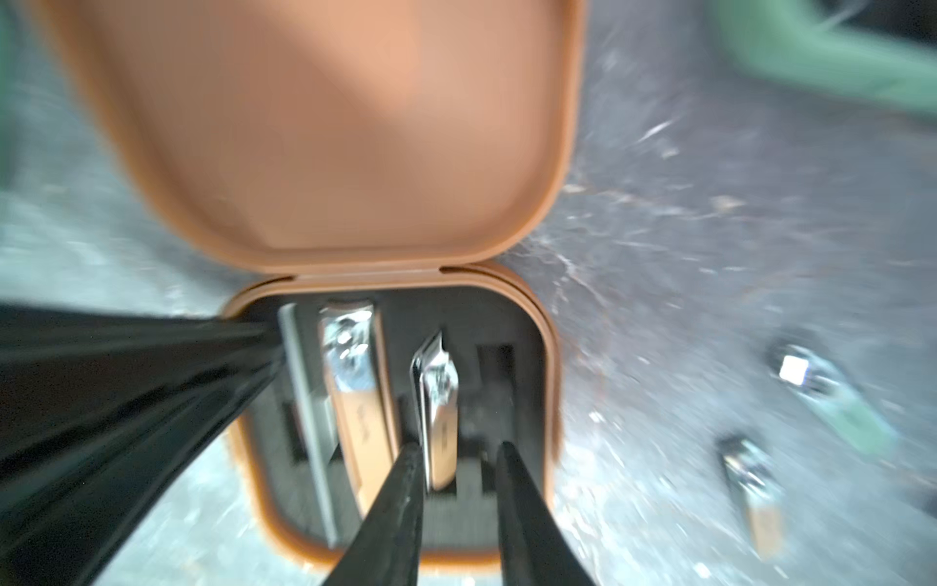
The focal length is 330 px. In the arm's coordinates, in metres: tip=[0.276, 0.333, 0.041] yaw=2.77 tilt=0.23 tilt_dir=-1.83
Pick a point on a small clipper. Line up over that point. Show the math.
Small clipper: at (434, 373)
Spot straight below the gripper: (465, 417)
Error right in the picture ≈ -0.011 m
Error up in the picture ≈ 0.016 m
Picture right, in the arm's axes = (cos(yaw), sin(yaw)) = (cos(2.77), sin(2.77)) = (-0.932, 0.363)
Picture up, in the arm's axes = (-sin(yaw), cos(yaw)) = (-0.363, -0.932)
Move = error right × picture right + error up × picture up = -0.011 × (-0.932, 0.363) + 0.016 × (-0.363, -0.932) = (0.004, -0.019) m
Goal = tip + move = (0.276, 0.333) + (0.004, -0.019) = (0.280, 0.314) m
Length of the move = √(0.004² + (-0.019)²) = 0.019 m
Already lined up (within 0.02 m)? 0.019 < 0.02, so yes
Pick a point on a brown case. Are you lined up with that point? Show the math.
Brown case: at (346, 141)
Spot straight below the gripper: (465, 417)
Error right in the picture ≈ -0.036 m
Error up in the picture ≈ 0.088 m
Picture right, in the arm's axes = (cos(yaw), sin(yaw)) = (cos(2.77), sin(2.77)) = (-0.932, 0.363)
Picture up, in the arm's axes = (-sin(yaw), cos(yaw)) = (-0.363, -0.932)
Move = error right × picture right + error up × picture up = -0.036 × (-0.932, 0.363) + 0.088 × (-0.363, -0.932) = (0.002, -0.095) m
Goal = tip + move = (0.276, 0.333) + (0.002, -0.095) = (0.278, 0.238) m
Length of the move = √(0.002² + (-0.095)²) = 0.095 m
Lined up (within 0.02 m)? 0.095 ≥ 0.02, so no
